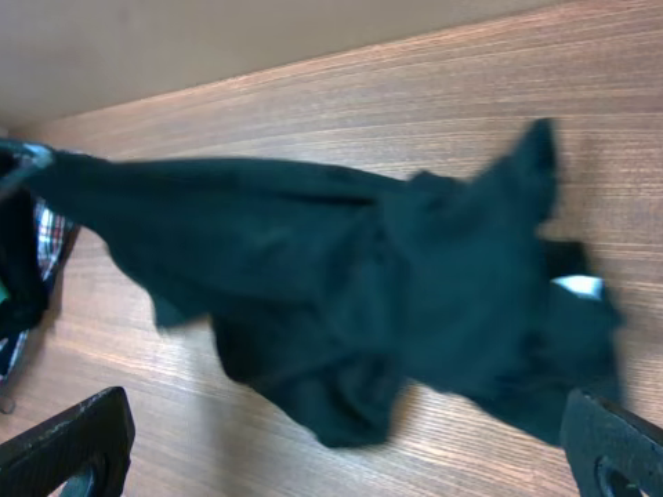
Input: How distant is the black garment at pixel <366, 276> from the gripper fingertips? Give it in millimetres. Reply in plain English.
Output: The distance separating the black garment at pixel <366, 276> from the fingertips is 271 millimetres.
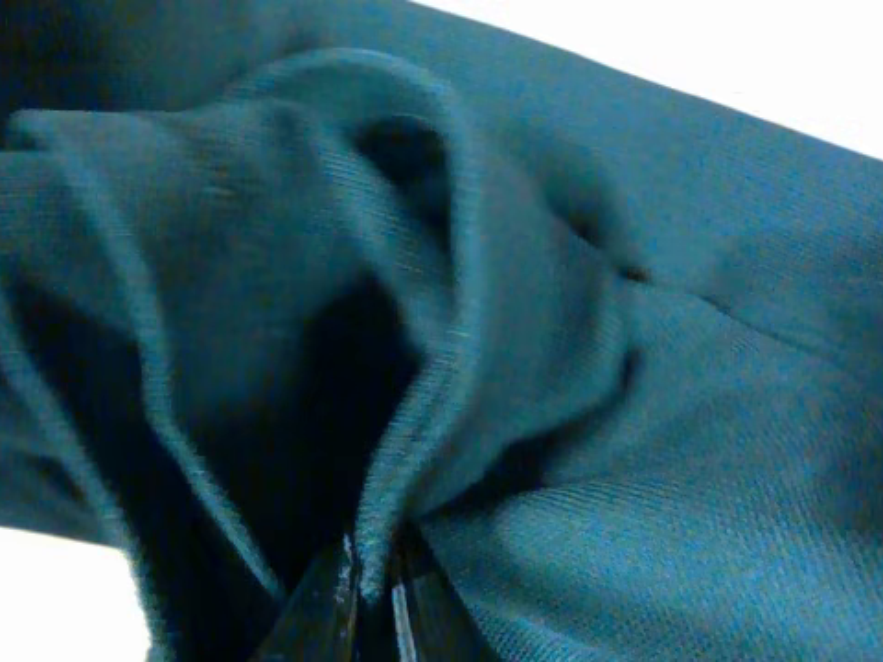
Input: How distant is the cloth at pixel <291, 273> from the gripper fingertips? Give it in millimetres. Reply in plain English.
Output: The distance separating the cloth at pixel <291, 273> from the fingertips is 49 millimetres.
